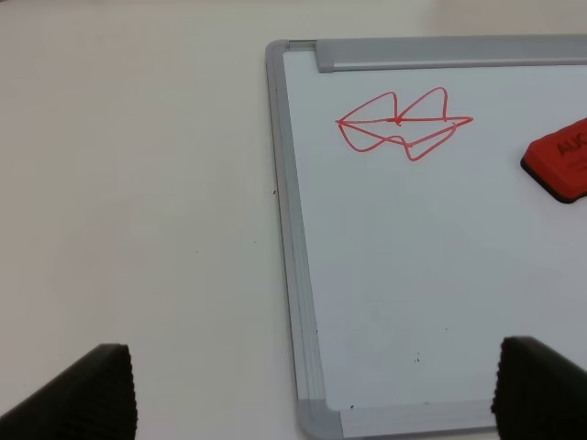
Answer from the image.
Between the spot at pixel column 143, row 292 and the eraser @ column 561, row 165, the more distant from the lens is the eraser @ column 561, row 165.
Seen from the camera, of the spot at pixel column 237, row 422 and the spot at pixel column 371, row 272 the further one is the spot at pixel column 371, row 272.
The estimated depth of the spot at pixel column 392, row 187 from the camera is 47.5 cm.
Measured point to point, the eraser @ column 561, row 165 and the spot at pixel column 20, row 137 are 46.4 cm apart.
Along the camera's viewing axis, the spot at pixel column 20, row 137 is 48.7 cm out.
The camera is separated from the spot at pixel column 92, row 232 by 43.1 cm.
